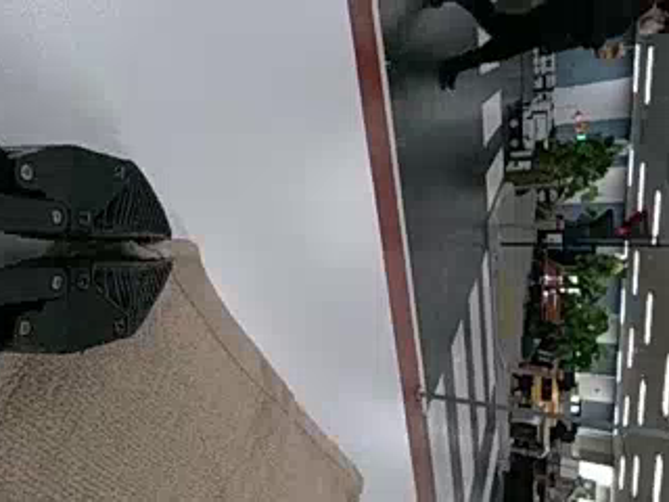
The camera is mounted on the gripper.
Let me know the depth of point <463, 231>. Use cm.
442.0 cm.
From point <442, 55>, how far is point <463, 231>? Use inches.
63.3 in.
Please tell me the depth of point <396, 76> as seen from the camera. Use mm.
2805 mm.
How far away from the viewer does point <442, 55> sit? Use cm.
374.7 cm.
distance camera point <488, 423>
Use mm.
5591 mm.
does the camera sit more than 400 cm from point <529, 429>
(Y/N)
Y.
